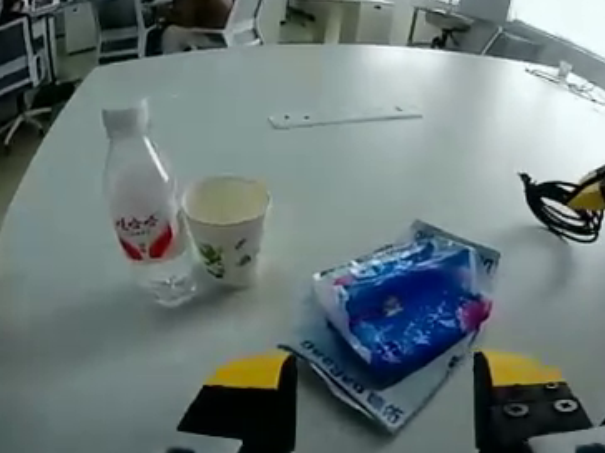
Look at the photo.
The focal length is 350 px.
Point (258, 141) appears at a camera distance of 0.518 m.
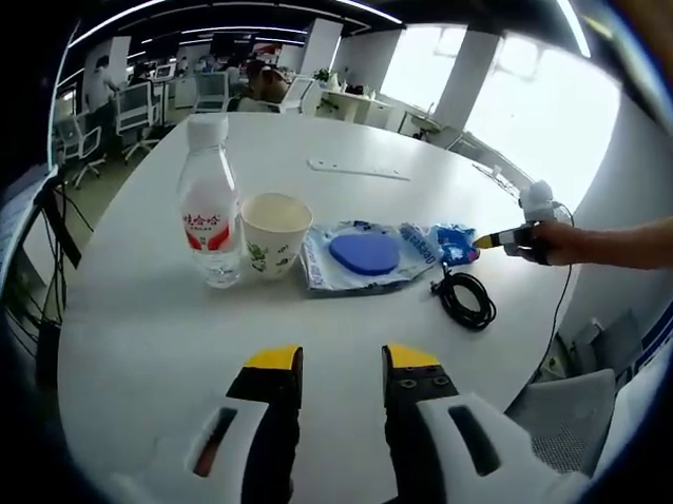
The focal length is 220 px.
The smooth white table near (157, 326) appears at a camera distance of 0.168 m.
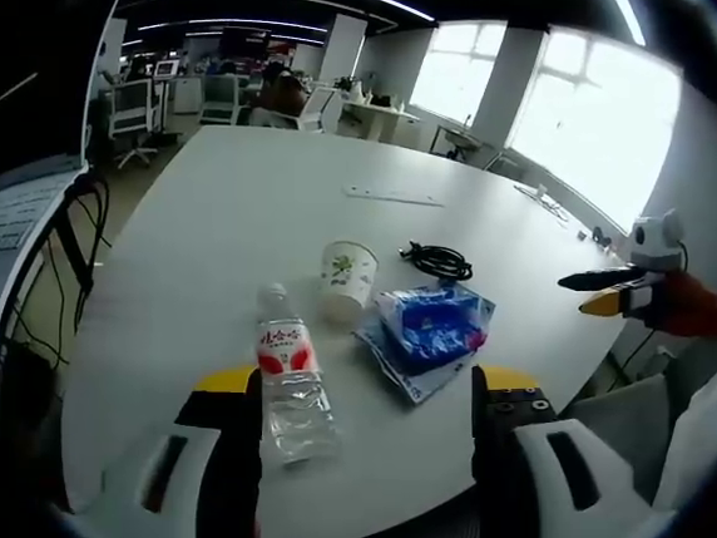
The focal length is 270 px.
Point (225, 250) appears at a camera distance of 0.347 m.
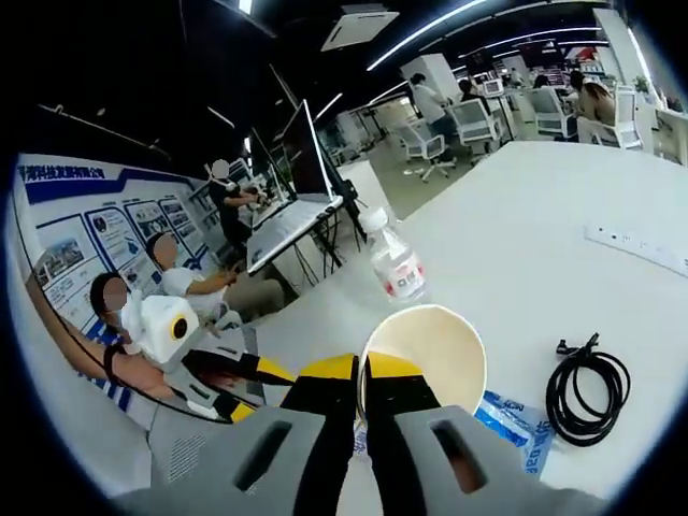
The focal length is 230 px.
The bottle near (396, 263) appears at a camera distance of 0.259 m.
